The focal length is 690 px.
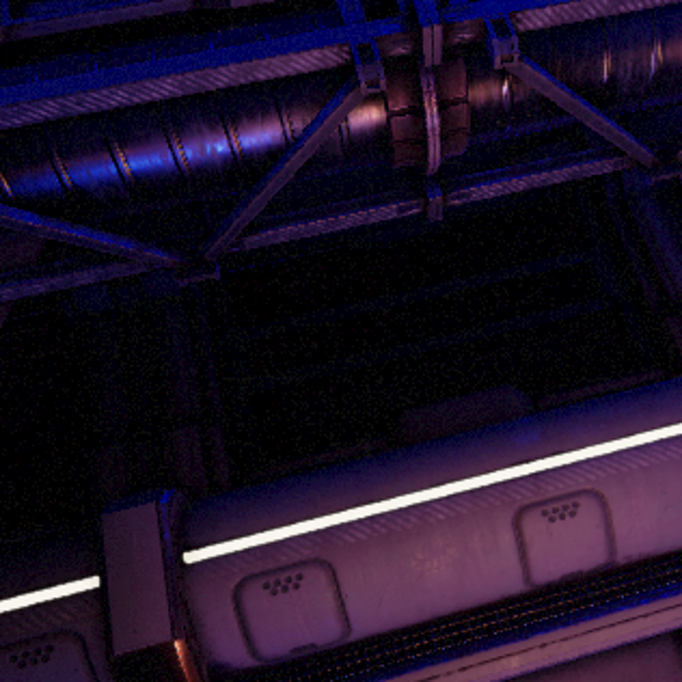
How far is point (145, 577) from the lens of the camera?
430cm

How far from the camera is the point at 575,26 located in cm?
323

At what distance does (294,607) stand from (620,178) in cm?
484

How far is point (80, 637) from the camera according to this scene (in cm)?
429

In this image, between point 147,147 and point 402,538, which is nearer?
point 147,147

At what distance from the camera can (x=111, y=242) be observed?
3456mm

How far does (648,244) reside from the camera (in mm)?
6103

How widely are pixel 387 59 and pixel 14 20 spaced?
149 centimetres

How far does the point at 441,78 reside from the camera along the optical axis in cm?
322

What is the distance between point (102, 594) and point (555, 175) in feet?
11.9

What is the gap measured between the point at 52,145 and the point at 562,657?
3919 mm

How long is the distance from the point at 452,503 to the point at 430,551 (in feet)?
1.10

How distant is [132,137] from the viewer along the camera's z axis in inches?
130

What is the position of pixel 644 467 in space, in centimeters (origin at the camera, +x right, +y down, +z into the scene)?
(201, 83, 424)

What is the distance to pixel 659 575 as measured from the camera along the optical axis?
4307 mm

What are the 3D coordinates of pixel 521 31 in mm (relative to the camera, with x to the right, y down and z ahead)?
(765, -1250, 2941)

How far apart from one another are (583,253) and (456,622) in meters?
3.86

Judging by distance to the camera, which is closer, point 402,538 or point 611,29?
point 611,29

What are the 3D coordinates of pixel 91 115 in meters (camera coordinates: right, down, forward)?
(-1.00, -0.91, 3.28)

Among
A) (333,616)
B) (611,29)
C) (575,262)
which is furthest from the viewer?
(575,262)

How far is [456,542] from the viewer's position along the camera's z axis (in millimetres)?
4223

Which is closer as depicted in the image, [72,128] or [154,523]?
[72,128]

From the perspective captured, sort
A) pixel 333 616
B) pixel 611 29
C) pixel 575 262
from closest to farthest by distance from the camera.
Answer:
pixel 611 29
pixel 333 616
pixel 575 262
